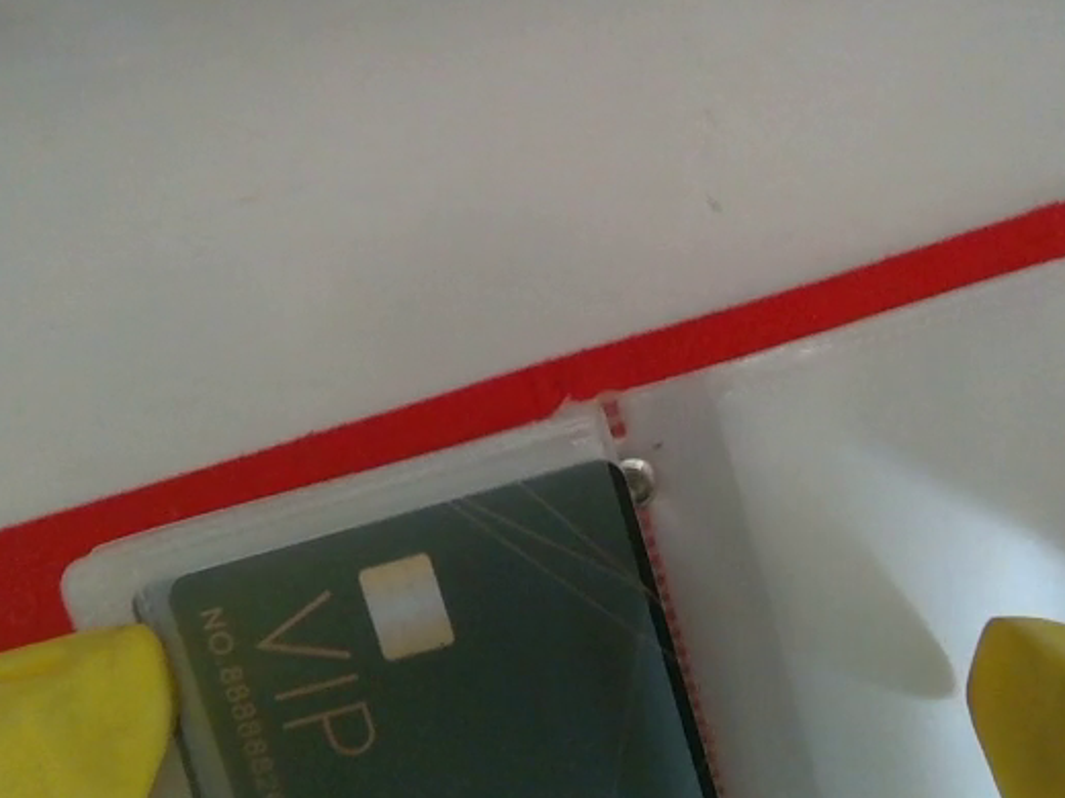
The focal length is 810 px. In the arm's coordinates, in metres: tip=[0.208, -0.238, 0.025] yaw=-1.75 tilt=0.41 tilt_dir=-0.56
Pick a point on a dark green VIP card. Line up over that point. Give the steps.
Dark green VIP card: at (451, 692)
Going straight down, the gripper lands at: (565, 662)
Error right in the picture ≈ -0.013 m
Error up in the picture ≈ -0.003 m
Picture right, in the arm's axes = (cos(yaw), sin(yaw)) = (cos(-1.75), sin(-1.75)) = (-0.178, -0.984)
Picture up, in the arm's axes = (-sin(yaw), cos(yaw)) = (0.984, -0.178)
Move = error right · picture right + error up · picture up = -0.013 · (-0.178, -0.984) + (-0.003) · (0.984, -0.178) = (-0.001, 0.013) m
Target = tip + move = (0.208, -0.238) + (-0.001, 0.013) = (0.207, -0.225) m
Length of the move = √((-0.001)² + 0.013²) = 0.013 m
Lined up already (within 0.02 m)? 0.013 < 0.02, so yes
